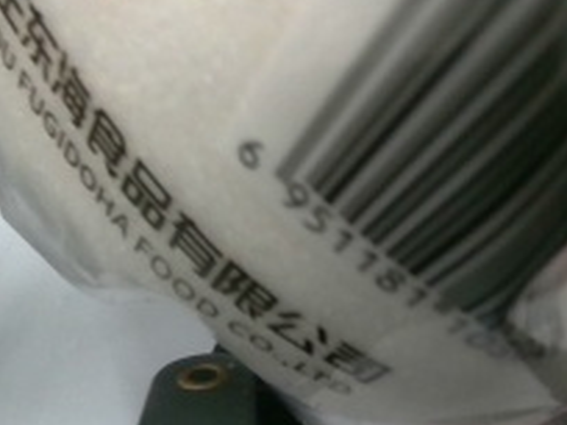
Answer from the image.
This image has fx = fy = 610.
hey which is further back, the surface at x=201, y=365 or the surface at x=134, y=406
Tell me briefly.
The surface at x=134, y=406, it's more distant.

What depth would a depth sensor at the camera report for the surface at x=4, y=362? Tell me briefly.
I'd estimate 24.0cm.

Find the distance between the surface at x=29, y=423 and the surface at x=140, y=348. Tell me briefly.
Somewhere around 4.4cm.

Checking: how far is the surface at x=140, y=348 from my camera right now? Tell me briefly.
21.4cm, roughly.

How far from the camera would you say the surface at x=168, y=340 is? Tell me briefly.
Approximately 21.0cm.

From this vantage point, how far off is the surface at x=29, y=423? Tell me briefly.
Somewhere near 21.2cm.

